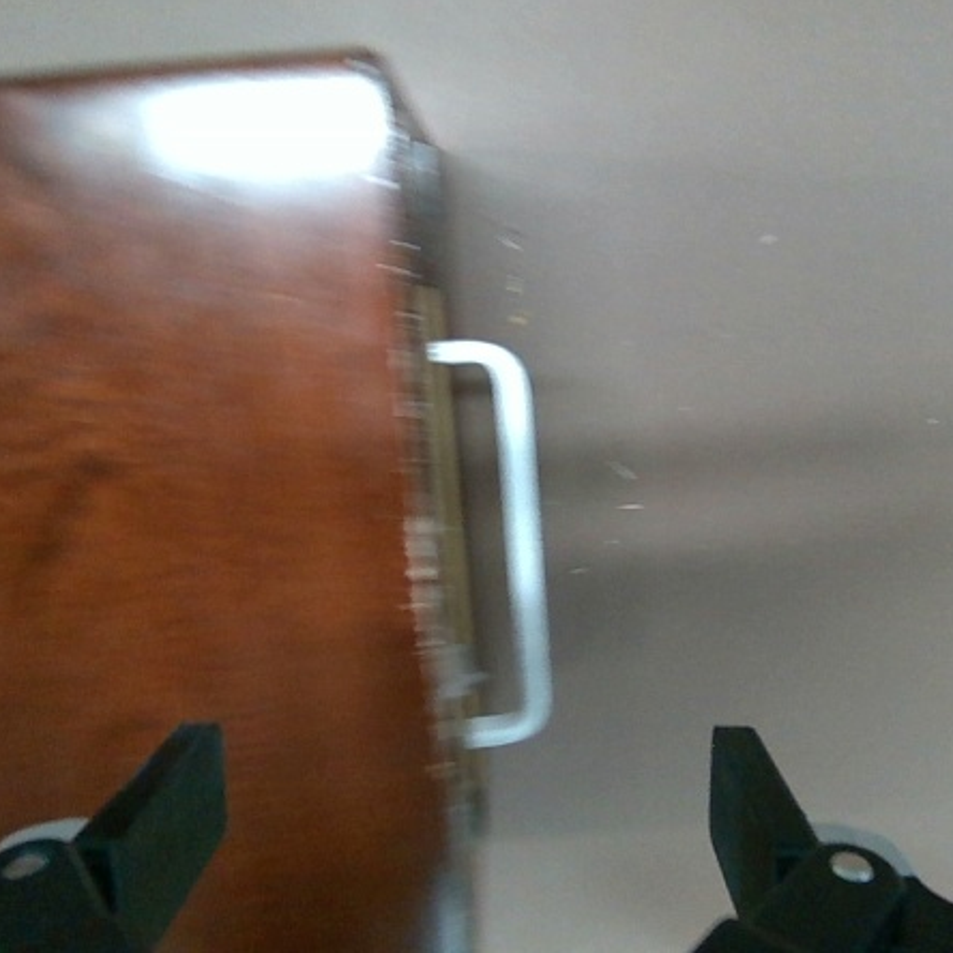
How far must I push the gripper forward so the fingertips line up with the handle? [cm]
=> 18 cm
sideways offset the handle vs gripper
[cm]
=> right: 1 cm
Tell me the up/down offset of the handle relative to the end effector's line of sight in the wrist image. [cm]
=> up: 6 cm
